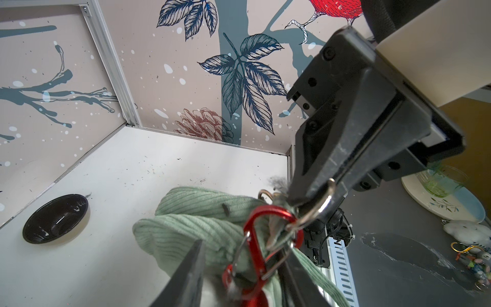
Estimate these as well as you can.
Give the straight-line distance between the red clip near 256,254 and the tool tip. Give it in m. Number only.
0.011
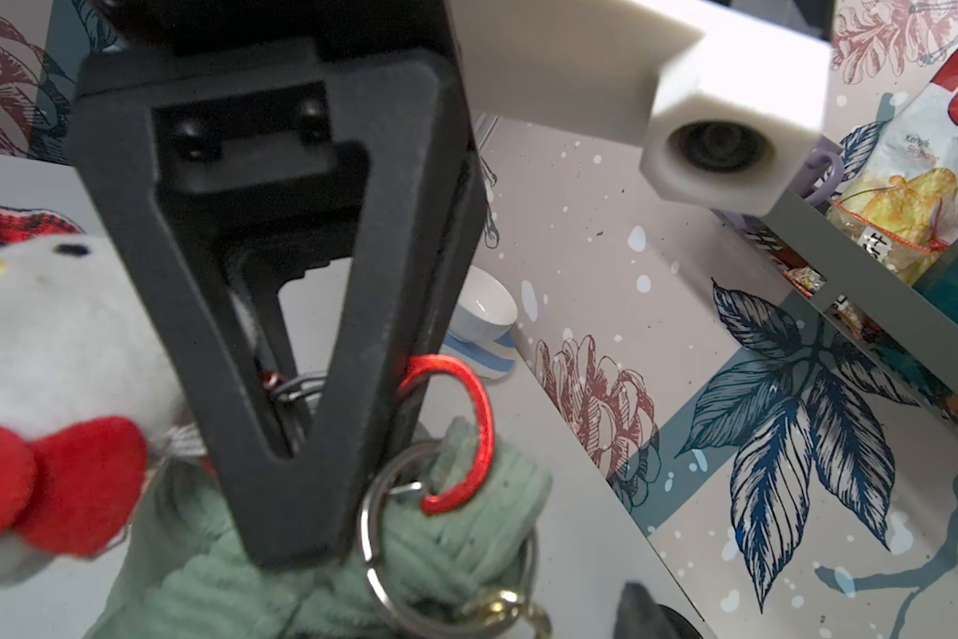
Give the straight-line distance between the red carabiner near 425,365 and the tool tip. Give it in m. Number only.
0.045
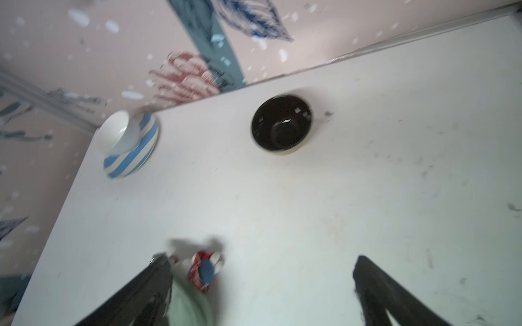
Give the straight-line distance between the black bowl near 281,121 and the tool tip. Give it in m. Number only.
0.298
